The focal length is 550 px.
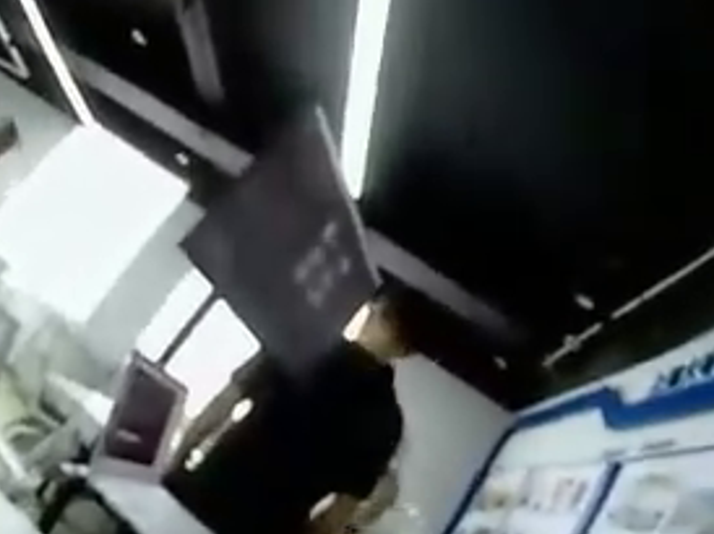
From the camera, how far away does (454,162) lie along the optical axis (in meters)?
3.086

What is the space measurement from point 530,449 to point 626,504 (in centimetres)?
177.5

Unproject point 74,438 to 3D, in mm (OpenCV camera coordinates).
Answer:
(-1149, 679, 1947)

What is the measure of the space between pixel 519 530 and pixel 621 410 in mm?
951

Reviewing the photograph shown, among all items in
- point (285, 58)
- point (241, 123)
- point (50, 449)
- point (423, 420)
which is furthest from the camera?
point (423, 420)

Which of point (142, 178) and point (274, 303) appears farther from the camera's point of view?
point (142, 178)

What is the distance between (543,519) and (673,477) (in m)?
1.110

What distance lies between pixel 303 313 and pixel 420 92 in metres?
1.896

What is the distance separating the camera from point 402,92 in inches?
110.39

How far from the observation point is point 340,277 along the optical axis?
4.125 ft

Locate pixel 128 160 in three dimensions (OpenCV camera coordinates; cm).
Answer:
(-237.9, -112.5, 535.5)

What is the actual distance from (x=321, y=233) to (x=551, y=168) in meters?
1.932

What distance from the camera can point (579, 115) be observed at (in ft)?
7.513

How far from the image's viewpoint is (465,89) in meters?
2.557

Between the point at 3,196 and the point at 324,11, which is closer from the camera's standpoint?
the point at 324,11

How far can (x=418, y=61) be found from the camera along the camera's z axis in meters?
2.555

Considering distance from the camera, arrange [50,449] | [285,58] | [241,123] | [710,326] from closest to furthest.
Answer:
1. [50,449]
2. [710,326]
3. [285,58]
4. [241,123]

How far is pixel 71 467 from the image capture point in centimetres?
87.3

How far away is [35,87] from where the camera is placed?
5.267 metres

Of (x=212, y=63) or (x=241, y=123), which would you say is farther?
(x=241, y=123)

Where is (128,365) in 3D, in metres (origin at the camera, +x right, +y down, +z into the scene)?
(-0.396, 0.168, 0.889)

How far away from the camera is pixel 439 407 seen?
493.4cm

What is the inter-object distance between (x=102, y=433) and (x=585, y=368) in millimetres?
3646
